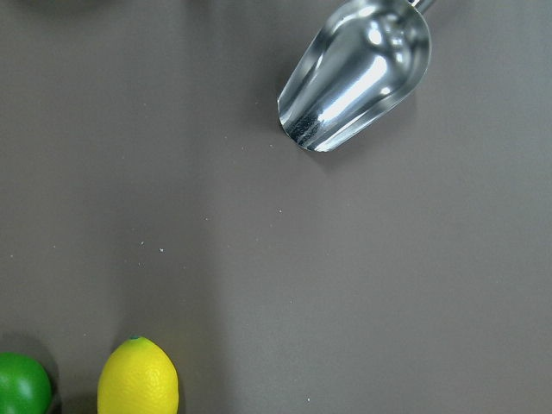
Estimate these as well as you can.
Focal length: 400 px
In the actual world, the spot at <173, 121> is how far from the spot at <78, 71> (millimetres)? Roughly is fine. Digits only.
103
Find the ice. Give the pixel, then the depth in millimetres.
not in frame
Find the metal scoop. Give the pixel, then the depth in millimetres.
<357, 73>, 357 millimetres
